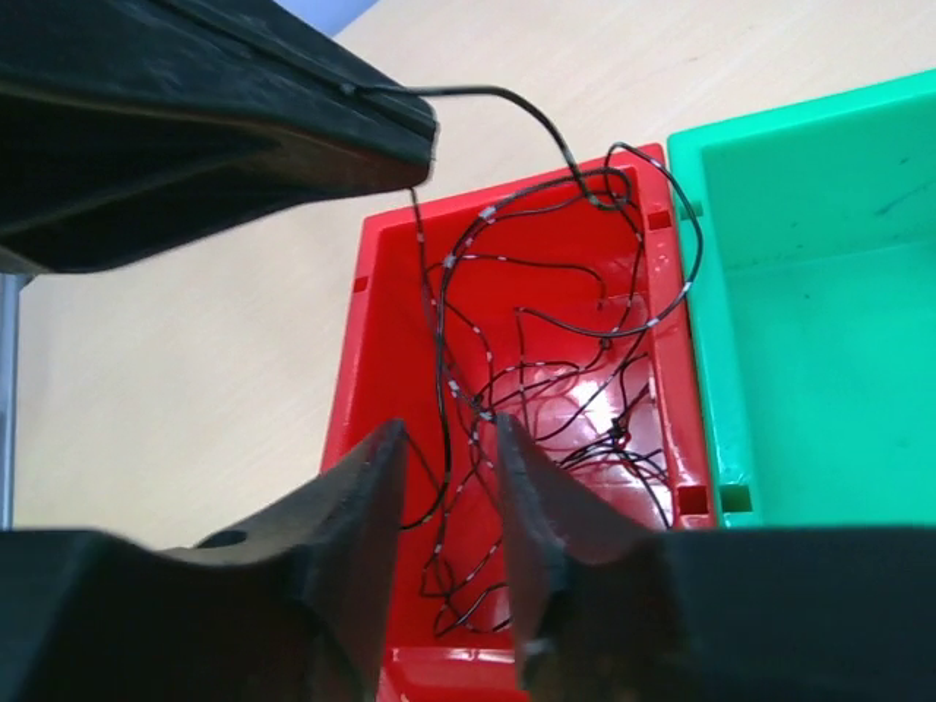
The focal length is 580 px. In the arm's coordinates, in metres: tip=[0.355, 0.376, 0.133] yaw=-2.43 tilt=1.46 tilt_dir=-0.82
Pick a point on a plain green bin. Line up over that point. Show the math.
Plain green bin: at (813, 193)
Going straight down, the gripper lands at: (553, 532)
Error right in the image ≈ 0.115 m
Error up in the image ≈ 0.088 m
Image right, in the arm's axes = (cos(yaw), sin(yaw)) = (cos(-2.43), sin(-2.43)) = (-0.757, -0.653)
Image up, in the arm's axes = (-sin(yaw), cos(yaw)) = (0.653, -0.757)
Move = error right × image right + error up × image up = 0.115 × (-0.757, -0.653) + 0.088 × (0.653, -0.757) = (-0.030, -0.142) m
Target = tip + move = (0.355, 0.376) + (-0.030, -0.142) = (0.325, 0.234) m
Length of the move = √((-0.030)² + (-0.142)²) = 0.145 m
Lined up before the move (within 0.02 m)? 0.145 ≥ 0.02, so no
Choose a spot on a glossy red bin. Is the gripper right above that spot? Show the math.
Glossy red bin: at (388, 361)
Going straight down, the gripper lands at: (553, 532)
Error right in the image ≈ -0.044 m
Error up in the image ≈ 0.053 m
Image right, in the arm's axes = (cos(yaw), sin(yaw)) = (cos(-2.43), sin(-2.43)) = (-0.757, -0.653)
Image up, in the arm's axes = (-sin(yaw), cos(yaw)) = (0.653, -0.757)
Move = error right × image right + error up × image up = -0.044 × (-0.757, -0.653) + 0.053 × (0.653, -0.757) = (0.068, -0.011) m
Target = tip + move = (0.355, 0.376) + (0.068, -0.011) = (0.423, 0.365) m
Length of the move = √(0.068² + (-0.011)²) = 0.069 m
Lined up (within 0.02 m)? 0.069 ≥ 0.02, so no
